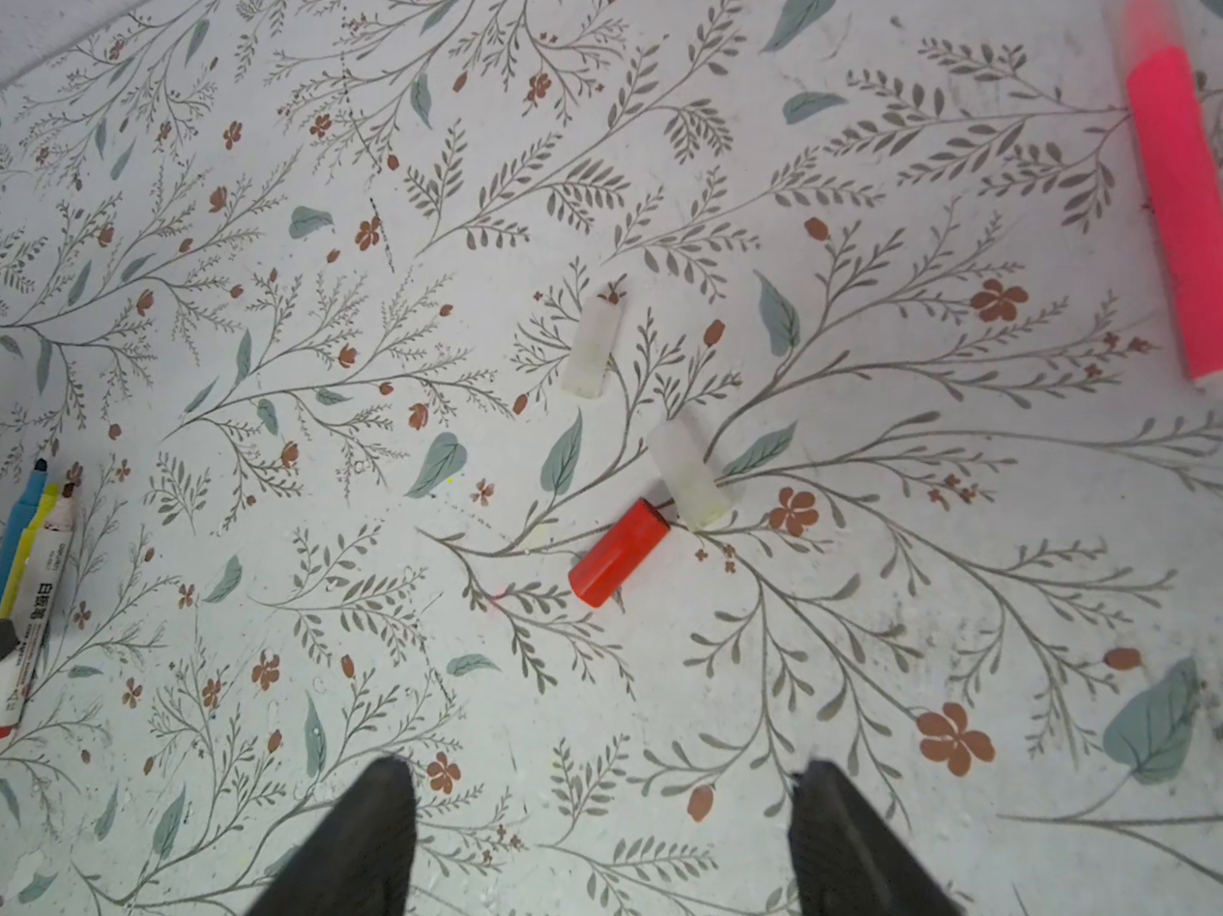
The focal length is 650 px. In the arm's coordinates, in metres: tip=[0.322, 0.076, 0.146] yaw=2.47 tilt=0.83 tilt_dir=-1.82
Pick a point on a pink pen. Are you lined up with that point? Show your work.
Pink pen: at (1212, 304)
Going straight down, the gripper lands at: (766, 699)
Offset right in the picture ≈ 0.130 m
Offset up in the picture ≈ 0.098 m
Picture right, in the arm's axes = (cos(yaw), sin(yaw)) = (cos(2.47), sin(2.47)) = (-0.783, 0.622)
Picture up, in the arm's axes = (-sin(yaw), cos(yaw)) = (-0.622, -0.783)
Move = offset right × picture right + offset up × picture up = 0.130 × (-0.783, 0.622) + 0.098 × (-0.622, -0.783) = (-0.163, 0.004) m
Target = tip + move = (0.322, 0.076) + (-0.163, 0.004) = (0.159, 0.080) m
Distance to move = √((-0.163)² + 0.004²) = 0.163 m
Lined up (within 0.02 m)? 0.163 ≥ 0.02, so no
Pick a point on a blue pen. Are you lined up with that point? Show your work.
Blue pen: at (40, 473)
Going straight down, the gripper lands at: (766, 699)
Offset right in the picture ≈ -0.416 m
Offset up in the picture ≈ 0.105 m
Picture right, in the arm's axes = (cos(yaw), sin(yaw)) = (cos(2.47), sin(2.47)) = (-0.783, 0.622)
Picture up, in the arm's axes = (-sin(yaw), cos(yaw)) = (-0.622, -0.783)
Move = offset right × picture right + offset up × picture up = -0.416 × (-0.783, 0.622) + 0.105 × (-0.622, -0.783) = (0.260, -0.341) m
Target = tip + move = (0.322, 0.076) + (0.260, -0.341) = (0.582, -0.265) m
Distance to move = √(0.260² + (-0.341)²) = 0.429 m
Lined up (within 0.02 m)? 0.429 ≥ 0.02, so no
